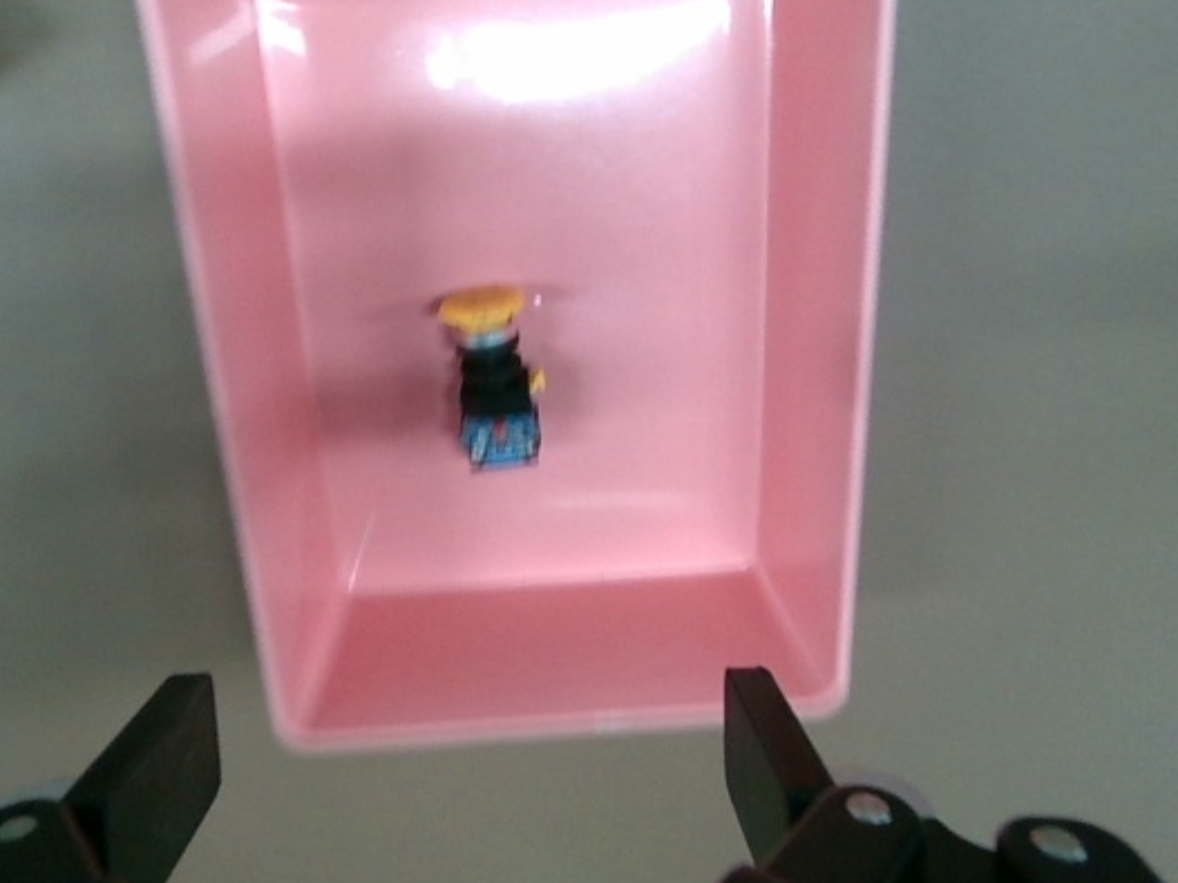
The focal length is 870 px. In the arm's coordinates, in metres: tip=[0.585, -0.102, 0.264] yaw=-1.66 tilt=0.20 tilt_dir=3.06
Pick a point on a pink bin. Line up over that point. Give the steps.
Pink bin: pixel (595, 92)
Going straight down, the gripper lands at: (497, 339)
Offset right in the image ≈ 0.046 m
Offset up in the image ≈ 0.105 m
Image right, in the arm's axes = (cos(yaw), sin(yaw)) = (cos(-1.66), sin(-1.66)) = (-0.089, -0.996)
Image up, in the arm's axes = (-sin(yaw), cos(yaw)) = (0.996, -0.089)
Move = offset right × image right + offset up × image up = 0.046 × (-0.089, -0.996) + 0.105 × (0.996, -0.089) = (0.100, -0.055) m
Goal = tip + move = (0.585, -0.102) + (0.100, -0.055) = (0.685, -0.157) m
Length of the move = √(0.100² + (-0.055)²) = 0.114 m
Already lined up (within 0.02 m)? 0.114 ≥ 0.02, so no
